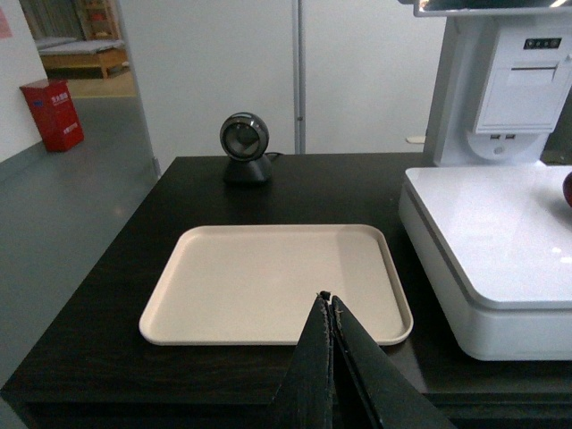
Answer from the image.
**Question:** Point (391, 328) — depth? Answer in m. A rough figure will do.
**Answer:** 0.39

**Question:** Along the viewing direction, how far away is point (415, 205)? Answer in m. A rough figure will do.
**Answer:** 0.48

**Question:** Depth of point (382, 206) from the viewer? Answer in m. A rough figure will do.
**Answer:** 0.62

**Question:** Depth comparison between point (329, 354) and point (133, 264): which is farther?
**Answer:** point (133, 264)

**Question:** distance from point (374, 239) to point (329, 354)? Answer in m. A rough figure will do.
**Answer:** 0.47

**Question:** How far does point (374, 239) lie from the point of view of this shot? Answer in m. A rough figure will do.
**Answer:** 0.53

